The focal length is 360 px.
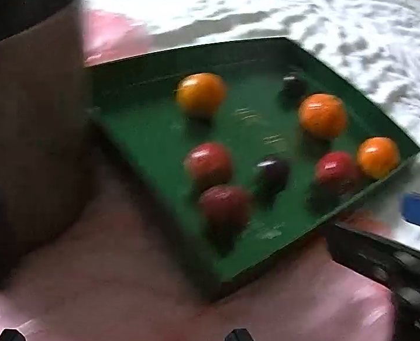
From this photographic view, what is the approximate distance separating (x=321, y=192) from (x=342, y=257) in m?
0.14

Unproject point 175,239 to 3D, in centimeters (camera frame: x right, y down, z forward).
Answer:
(-2.0, 4.0, 20.6)

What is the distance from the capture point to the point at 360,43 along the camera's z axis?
0.56 meters

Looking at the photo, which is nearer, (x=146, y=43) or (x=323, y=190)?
(x=323, y=190)

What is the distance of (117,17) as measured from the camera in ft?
1.32

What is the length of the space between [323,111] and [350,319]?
19.6 cm

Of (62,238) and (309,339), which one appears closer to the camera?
(309,339)

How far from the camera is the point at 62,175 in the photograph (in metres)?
0.20

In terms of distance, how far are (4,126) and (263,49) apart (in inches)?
14.06

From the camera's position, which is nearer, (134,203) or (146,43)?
(134,203)

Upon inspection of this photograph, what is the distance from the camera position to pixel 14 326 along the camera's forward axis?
0.16 m

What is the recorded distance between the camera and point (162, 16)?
1.544 ft

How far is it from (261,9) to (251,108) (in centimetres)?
29.0

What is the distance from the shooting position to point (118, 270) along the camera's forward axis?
0.657 ft

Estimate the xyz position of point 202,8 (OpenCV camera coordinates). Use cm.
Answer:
(0.1, -25.3, 52.2)

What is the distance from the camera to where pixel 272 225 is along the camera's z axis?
0.26 meters

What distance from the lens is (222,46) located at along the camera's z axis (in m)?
0.39
